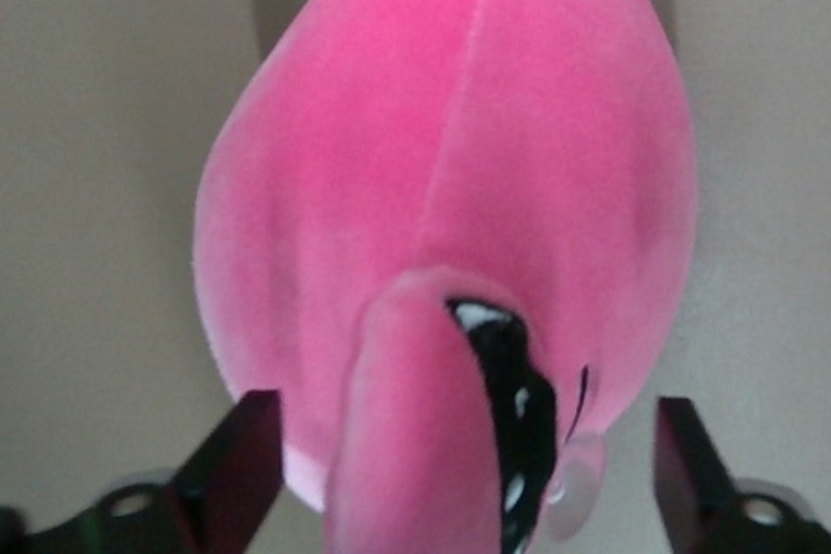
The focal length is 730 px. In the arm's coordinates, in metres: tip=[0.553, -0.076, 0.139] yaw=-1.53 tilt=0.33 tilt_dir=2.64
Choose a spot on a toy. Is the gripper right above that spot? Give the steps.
Toy: at (472, 148)
Where the gripper would land: (541, 225)
Gap right in the picture: about 0.003 m
Gap up in the picture: about 0.071 m
Picture right, in the arm's axes = (cos(yaw), sin(yaw)) = (cos(-1.53), sin(-1.53)) = (0.041, -0.999)
Picture up, in the arm's axes = (-sin(yaw), cos(yaw)) = (0.999, 0.041)
Move = gap right * picture right + gap up * picture up = 0.003 * (0.041, -0.999) + 0.071 * (0.999, 0.041) = (0.071, 0.000) m
Target = tip + move = (0.553, -0.076) + (0.071, 0.000) = (0.624, -0.076) m
Distance to move = sqrt(0.071^2 + 0.000^2) = 0.071 m
Lined up (within 0.02 m)? 0.071 >= 0.02, so no
